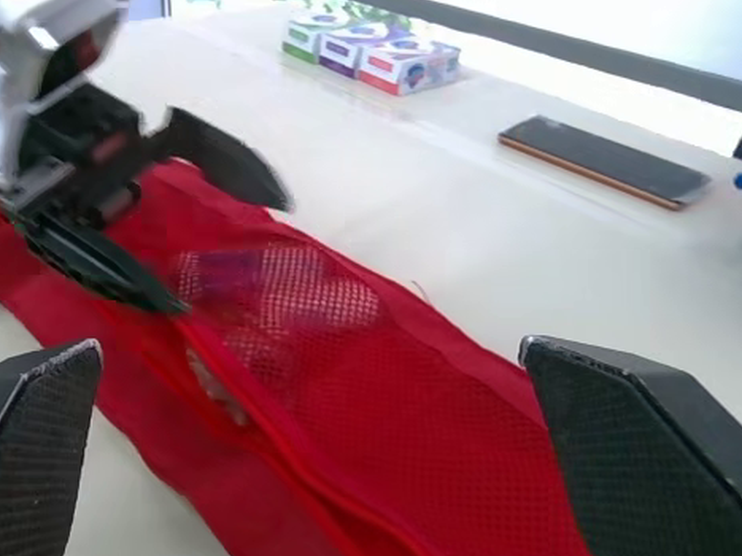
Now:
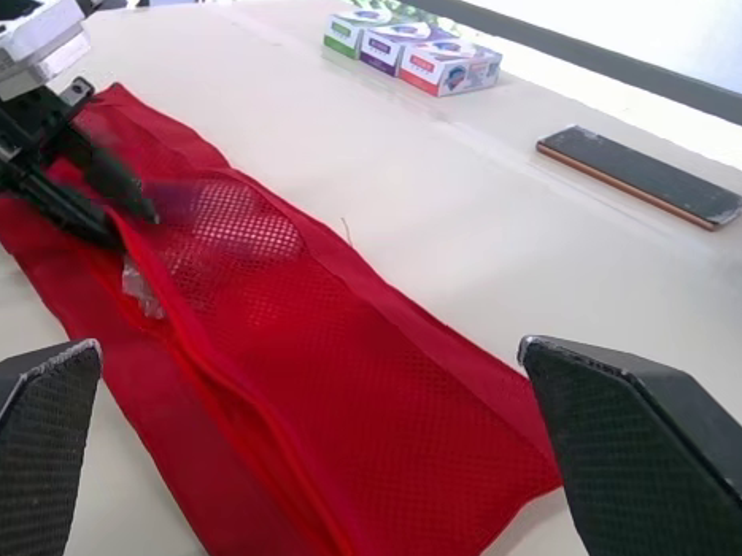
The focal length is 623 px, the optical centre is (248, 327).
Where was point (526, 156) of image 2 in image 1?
[491, 150]
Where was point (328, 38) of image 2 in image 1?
[286, 45]
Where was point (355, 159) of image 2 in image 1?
[316, 165]
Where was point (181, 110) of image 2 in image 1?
hidden
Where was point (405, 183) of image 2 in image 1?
[367, 186]
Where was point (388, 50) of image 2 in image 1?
[346, 52]
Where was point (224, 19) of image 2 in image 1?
[183, 33]
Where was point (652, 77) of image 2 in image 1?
[614, 60]
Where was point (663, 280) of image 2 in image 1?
[630, 265]
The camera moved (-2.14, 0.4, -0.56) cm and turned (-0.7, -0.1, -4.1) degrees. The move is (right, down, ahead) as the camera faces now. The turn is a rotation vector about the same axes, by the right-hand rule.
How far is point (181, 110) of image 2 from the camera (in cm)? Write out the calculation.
Match in image 1: hidden, so can't triangulate
Depth: about 54.9 cm
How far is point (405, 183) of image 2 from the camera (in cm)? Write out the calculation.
Match in image 1: (367, 186)
Lens distortion: small
Corrected for the turn = (367, 186) rotated by (0.7, 0.1, 4.1) degrees = (379, 187)
Parallax in x = 379 - 405 = -26 px
Pixels from centre = 379 - 248 = 131 px
Depth = (focal length * move right - pixels from centre * move ahead) / parallax = (623 * (-2.14) - 131 * (-0.56)) / (-26) = (-1333.22 - (-73.36)) / (-26) = -1259.86 / (-26) = 48.5 cm
